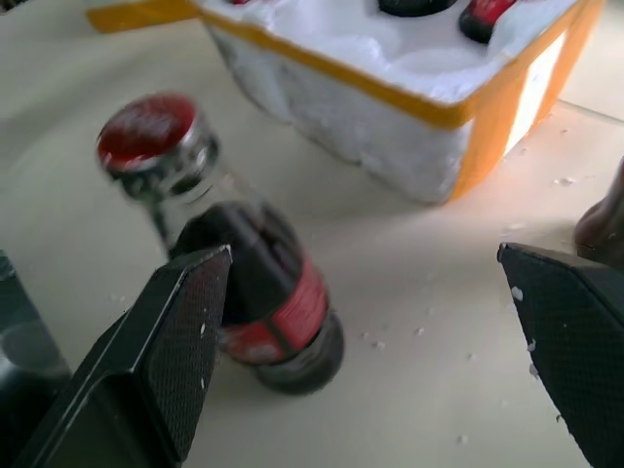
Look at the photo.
Check: the surface at 248,309 nearer than 22 cm to camera?
A. No
B. Yes
=> B
Is the surface at 505,140 or the surface at 578,370 the nearer one?
A. the surface at 578,370
B. the surface at 505,140
=> A
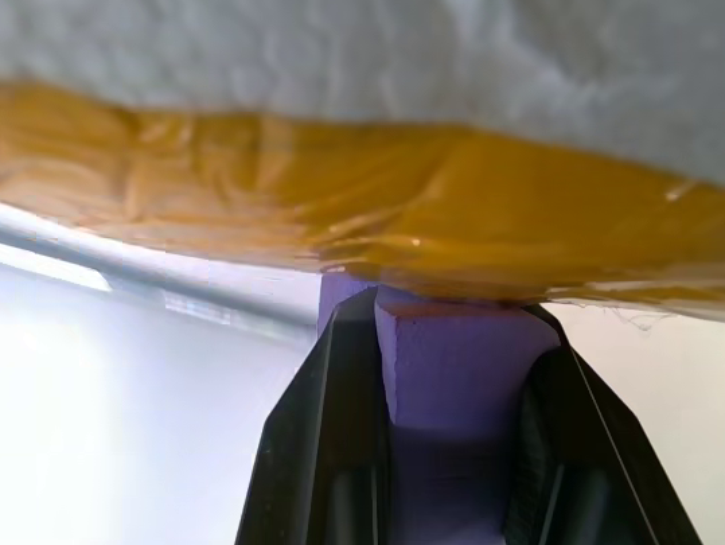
Check: the surface at 541,221 nearer than 10 cm to camera?
A. Yes
B. No
=> A
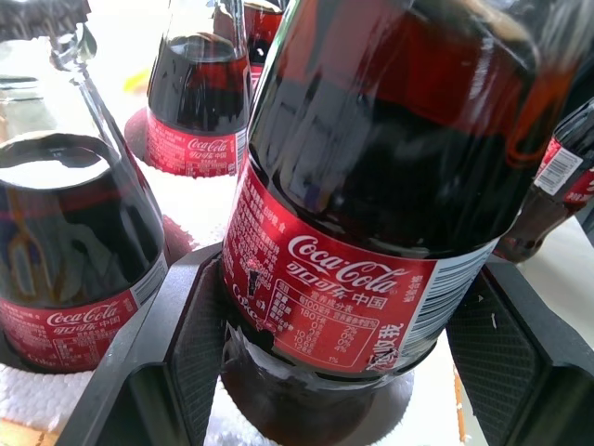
Check: the surface at 319,367 nearer than 3 cm to camera?
A. Yes
B. No
=> B
